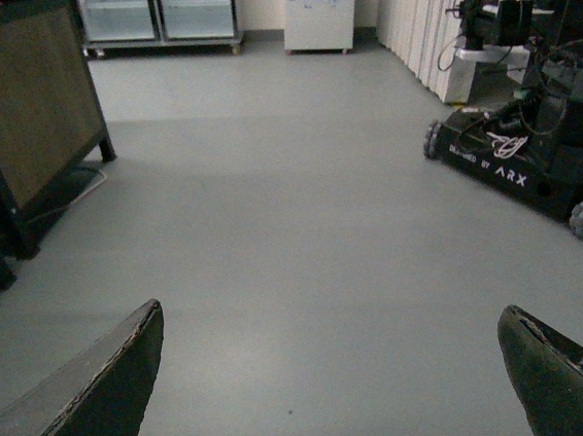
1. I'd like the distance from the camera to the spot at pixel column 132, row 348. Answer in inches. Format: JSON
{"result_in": 3.2}
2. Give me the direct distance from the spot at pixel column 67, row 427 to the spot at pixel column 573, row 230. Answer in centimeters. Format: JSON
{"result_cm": 129.2}
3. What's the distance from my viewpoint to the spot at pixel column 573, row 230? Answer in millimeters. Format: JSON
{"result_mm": 1083}
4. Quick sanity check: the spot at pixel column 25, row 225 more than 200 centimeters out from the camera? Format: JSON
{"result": false}
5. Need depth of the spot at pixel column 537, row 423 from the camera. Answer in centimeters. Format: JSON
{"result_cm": 8.5}
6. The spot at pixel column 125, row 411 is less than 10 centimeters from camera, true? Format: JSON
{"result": true}
